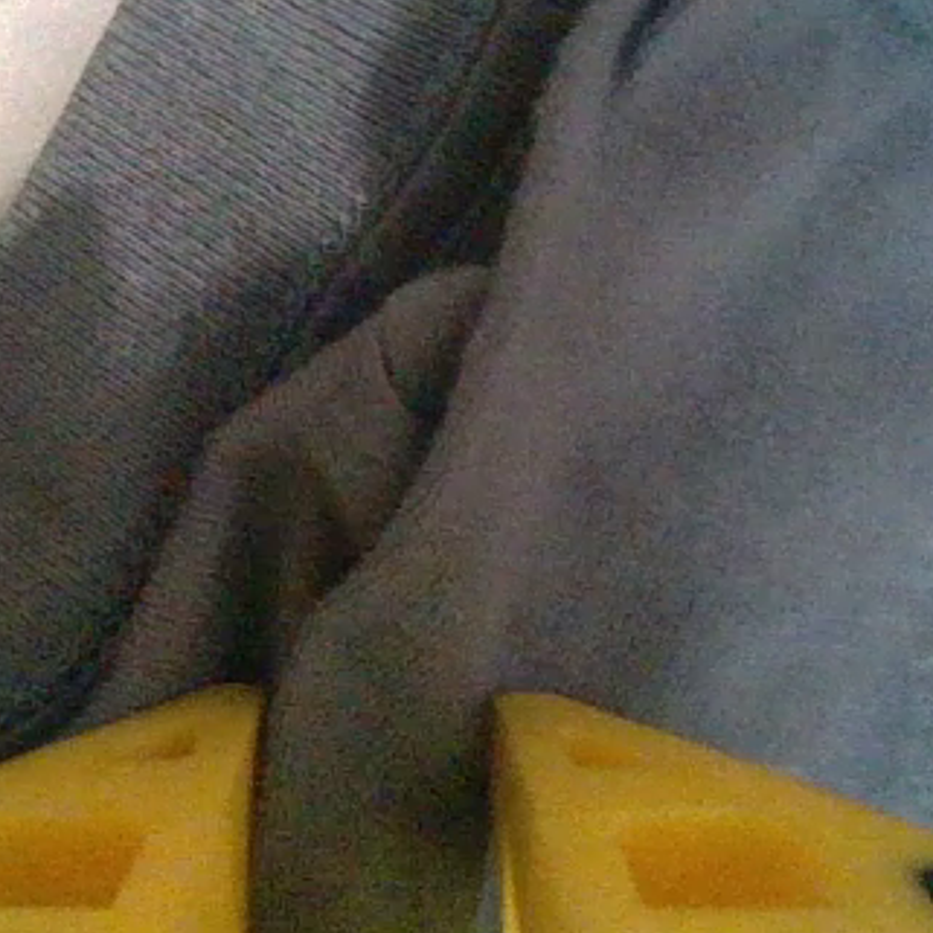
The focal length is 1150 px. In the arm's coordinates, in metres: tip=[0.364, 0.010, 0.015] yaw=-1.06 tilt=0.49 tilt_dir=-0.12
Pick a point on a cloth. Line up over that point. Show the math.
Cloth: at (858, 454)
Where the gripper would land: (383, 748)
Offset right in the image ~ 0.044 m
Offset up in the image ~ 0.022 m
Image right, in the arm's axes = (cos(yaw), sin(yaw)) = (cos(-1.06), sin(-1.06)) = (0.489, -0.872)
Image up, in the arm's axes = (-sin(yaw), cos(yaw)) = (0.872, 0.489)
Move = offset right * image right + offset up * image up = 0.044 * (0.489, -0.872) + 0.022 * (0.872, 0.489) = (0.041, -0.028) m
Target = tip + move = (0.364, 0.010) + (0.041, -0.028) = (0.405, -0.018) m
Distance to move = sqrt(0.041**2 + (-0.028)**2) = 0.050 m
Lined up to begin with (within 0.02 m)? 0.050 >= 0.02, so no
